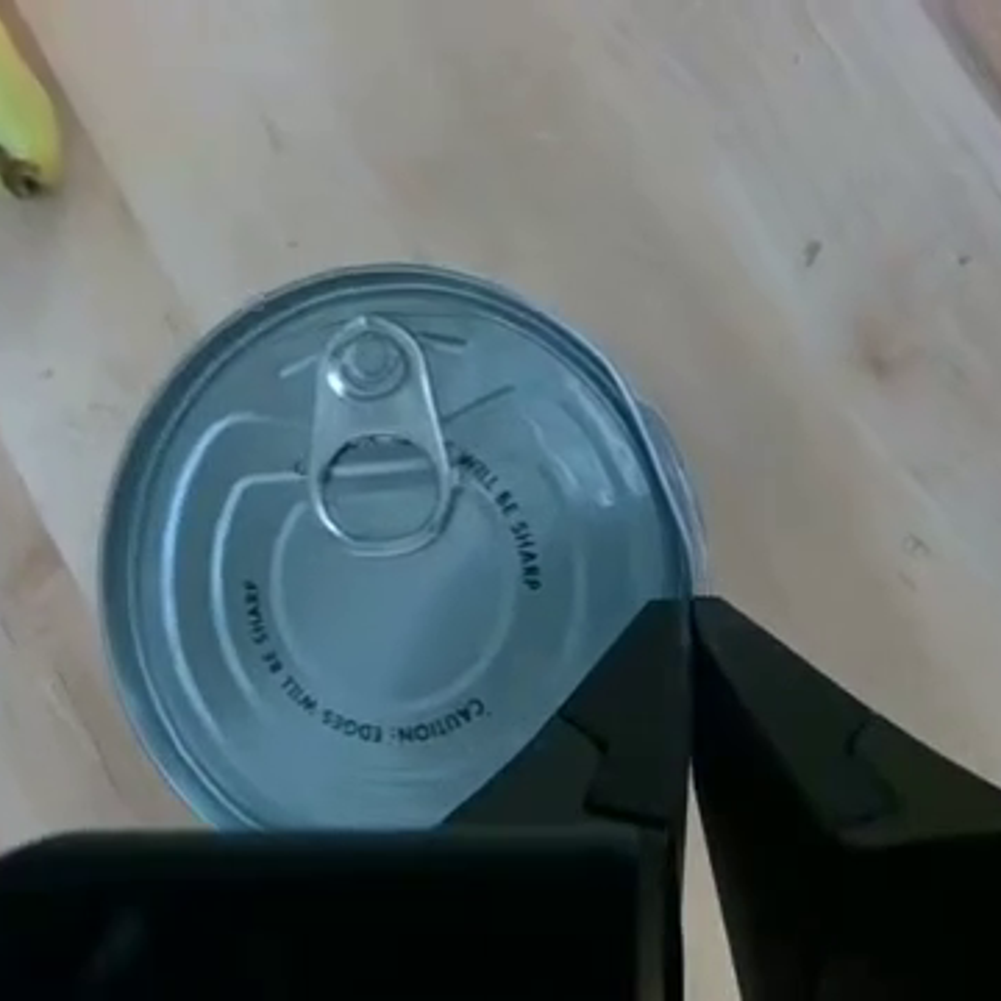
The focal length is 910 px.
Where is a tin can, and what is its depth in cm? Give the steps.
Location: (401, 526)
Endpoints: (144, 747), (585, 339)
Apparent span = sqrt((585 - 144)^2 + (747 - 339)^2) = 601 px
Physical span: about 8.4 cm
Depth = focal length * physical span / apparent span = 910 * 8.4 / 601 = 12.7 cm
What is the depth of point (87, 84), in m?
0.167
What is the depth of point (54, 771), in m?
0.169
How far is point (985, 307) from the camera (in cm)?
13.7
